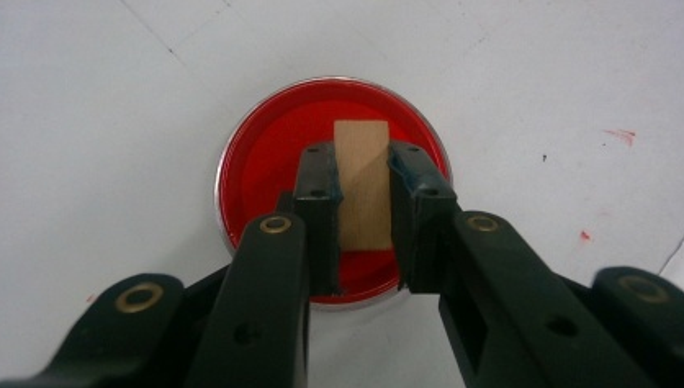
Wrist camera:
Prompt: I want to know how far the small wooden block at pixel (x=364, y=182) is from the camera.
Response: approx. 0.102 meters

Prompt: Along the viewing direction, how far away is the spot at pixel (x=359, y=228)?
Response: approx. 0.101 meters

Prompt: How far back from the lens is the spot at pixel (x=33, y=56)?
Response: approx. 0.142 meters

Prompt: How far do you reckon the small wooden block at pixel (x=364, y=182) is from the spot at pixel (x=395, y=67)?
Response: approx. 0.064 meters

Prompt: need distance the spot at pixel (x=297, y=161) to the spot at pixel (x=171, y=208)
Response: approx. 0.052 meters

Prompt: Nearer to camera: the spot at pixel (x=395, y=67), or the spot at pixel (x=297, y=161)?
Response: the spot at pixel (x=297, y=161)

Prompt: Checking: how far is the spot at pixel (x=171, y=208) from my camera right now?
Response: approx. 0.131 meters

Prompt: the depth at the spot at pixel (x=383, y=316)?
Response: approx. 0.125 meters

